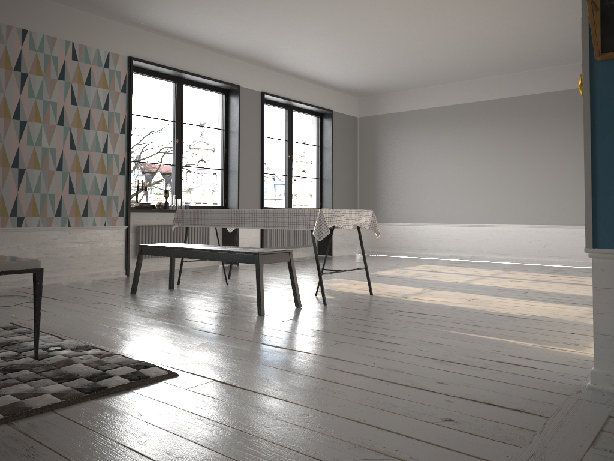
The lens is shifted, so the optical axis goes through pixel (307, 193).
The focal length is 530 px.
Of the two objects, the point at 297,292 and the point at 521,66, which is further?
the point at 521,66

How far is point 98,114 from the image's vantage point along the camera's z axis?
6047 mm

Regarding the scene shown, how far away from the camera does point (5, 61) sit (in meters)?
5.29

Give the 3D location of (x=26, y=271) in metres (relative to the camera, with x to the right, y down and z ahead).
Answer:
(-1.35, 0.37, 2.56)

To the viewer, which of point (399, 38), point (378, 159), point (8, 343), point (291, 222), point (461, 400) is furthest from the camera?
point (378, 159)

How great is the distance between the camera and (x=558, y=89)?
801 centimetres

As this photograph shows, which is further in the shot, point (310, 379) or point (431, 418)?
point (310, 379)

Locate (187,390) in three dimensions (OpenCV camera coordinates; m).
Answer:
(-0.50, 0.82, 2.21)

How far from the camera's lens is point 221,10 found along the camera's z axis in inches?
232

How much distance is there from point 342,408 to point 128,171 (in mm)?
4972

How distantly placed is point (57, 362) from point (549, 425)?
2141mm

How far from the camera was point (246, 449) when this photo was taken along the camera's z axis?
5.43 ft

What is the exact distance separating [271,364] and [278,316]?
1.22 meters

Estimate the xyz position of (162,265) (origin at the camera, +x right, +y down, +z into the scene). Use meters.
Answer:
(-1.91, 0.94, 7.01)

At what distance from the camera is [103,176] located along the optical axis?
240 inches

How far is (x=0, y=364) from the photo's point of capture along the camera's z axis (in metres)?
2.50

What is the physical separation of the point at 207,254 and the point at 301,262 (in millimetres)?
4032

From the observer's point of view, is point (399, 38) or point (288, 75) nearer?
point (399, 38)

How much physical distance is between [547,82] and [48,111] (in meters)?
6.93

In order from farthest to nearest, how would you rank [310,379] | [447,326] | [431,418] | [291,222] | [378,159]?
1. [378,159]
2. [291,222]
3. [447,326]
4. [310,379]
5. [431,418]

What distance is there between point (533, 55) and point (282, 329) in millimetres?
6008

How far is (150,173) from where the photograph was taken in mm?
42734

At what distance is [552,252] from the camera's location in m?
7.99
